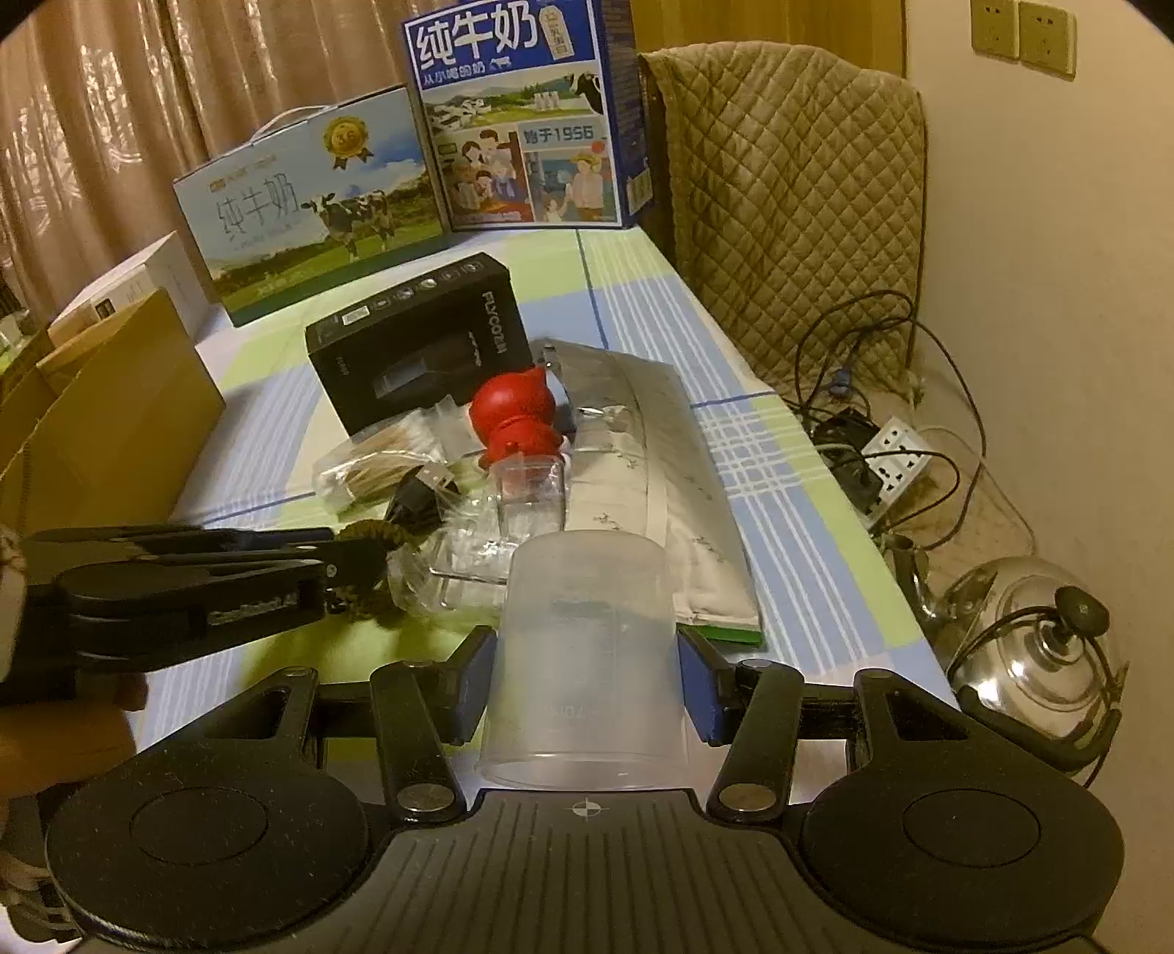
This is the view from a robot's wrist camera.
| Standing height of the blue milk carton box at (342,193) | 0.188 m. |
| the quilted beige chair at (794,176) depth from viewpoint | 0.566 m. |
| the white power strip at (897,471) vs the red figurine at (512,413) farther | The white power strip. |
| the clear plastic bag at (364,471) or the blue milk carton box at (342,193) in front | The clear plastic bag. |
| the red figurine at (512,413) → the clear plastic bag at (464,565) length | 0.096 m. |
